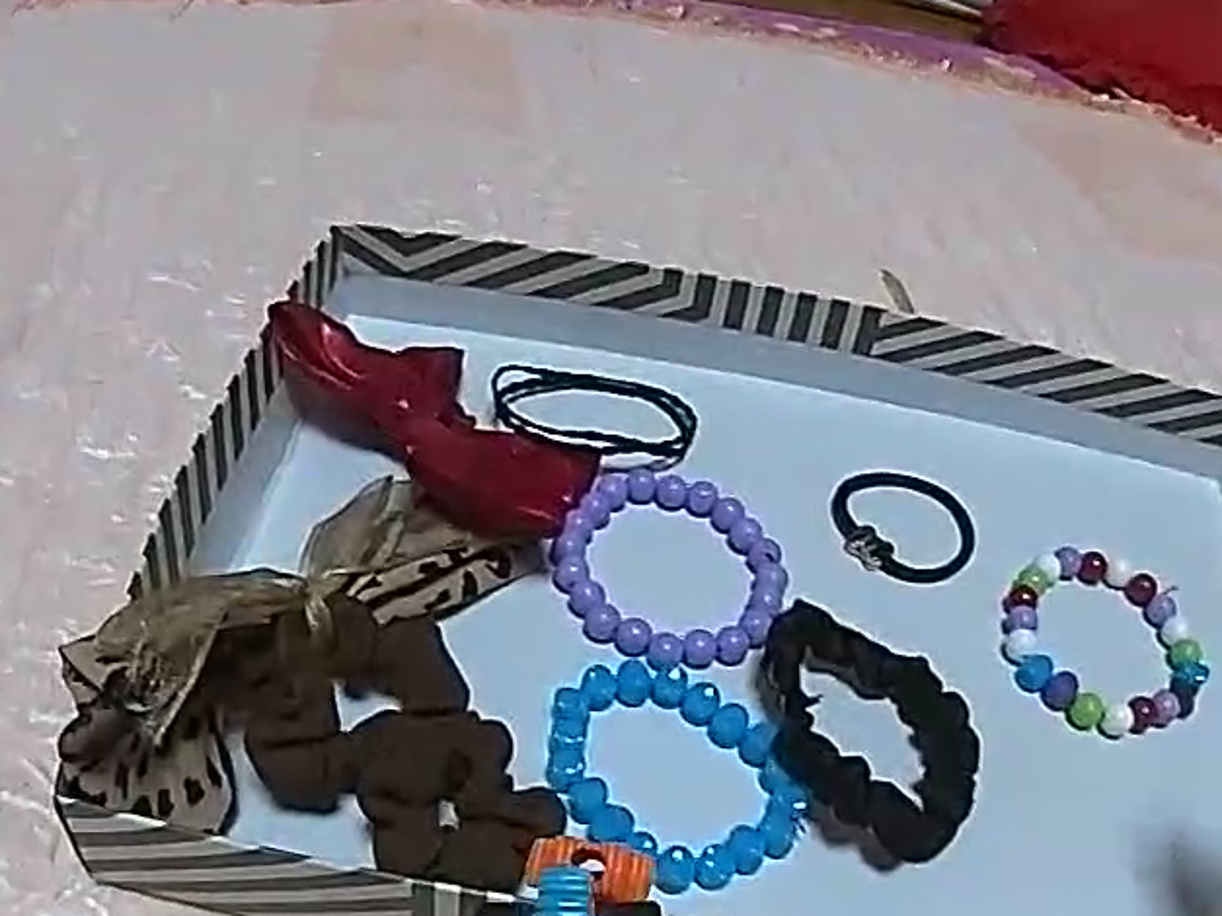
Measured from the camera, the striped shallow box is 9.4 inches away.
The 3D distance between the red bow @ (490, 480) and the tray @ (1107, 893) comes to 7.6 inches.
The breadth of the black scrunchie is about 2.6 inches.
Between the striped shallow box @ (154, 858) and the black scrunchie @ (846, 788), the distance is 6.1 inches.
